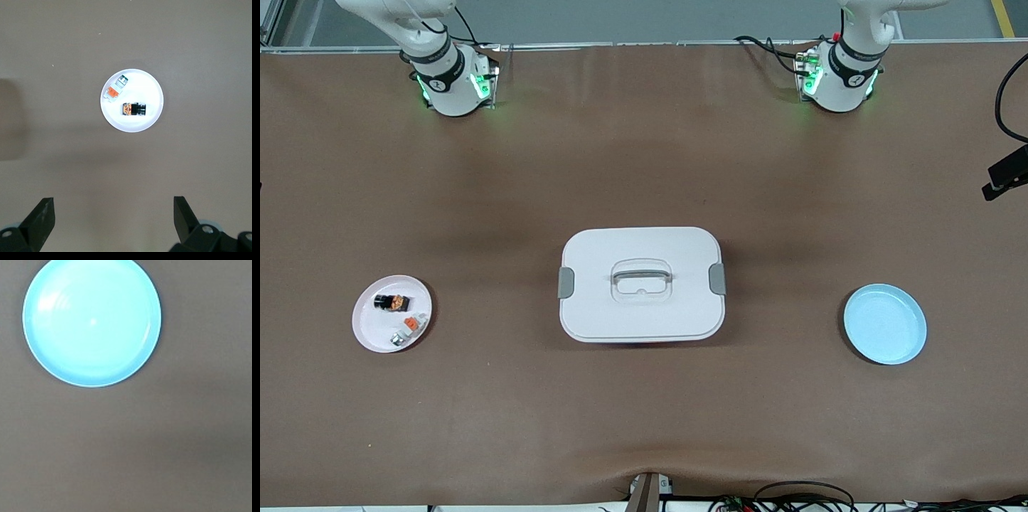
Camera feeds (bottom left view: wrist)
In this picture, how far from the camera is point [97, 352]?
Roughly 59.4 cm from the viewpoint.
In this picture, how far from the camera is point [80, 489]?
Roughly 62.5 cm from the viewpoint.
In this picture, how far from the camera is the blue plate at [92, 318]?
Roughly 58.6 cm from the viewpoint.
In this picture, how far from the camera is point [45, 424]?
Roughly 61.0 cm from the viewpoint.
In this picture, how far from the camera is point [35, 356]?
Roughly 57.9 cm from the viewpoint.
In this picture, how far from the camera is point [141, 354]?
Roughly 59.4 cm from the viewpoint.
